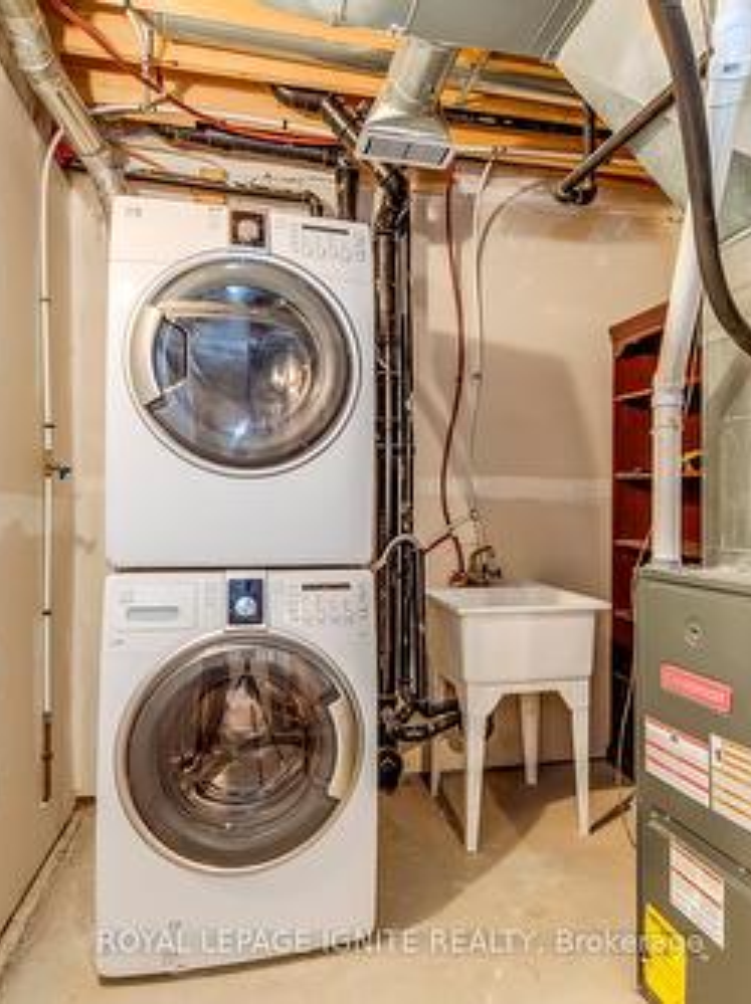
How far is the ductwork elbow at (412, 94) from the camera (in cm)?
206.8
